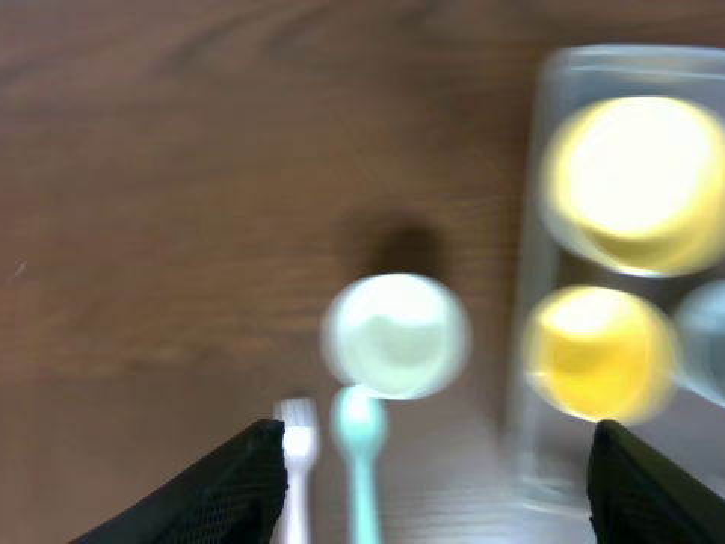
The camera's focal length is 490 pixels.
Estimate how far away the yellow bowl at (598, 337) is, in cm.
32.4
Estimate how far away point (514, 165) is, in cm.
38.5
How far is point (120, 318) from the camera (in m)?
0.39
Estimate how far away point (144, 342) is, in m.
0.39
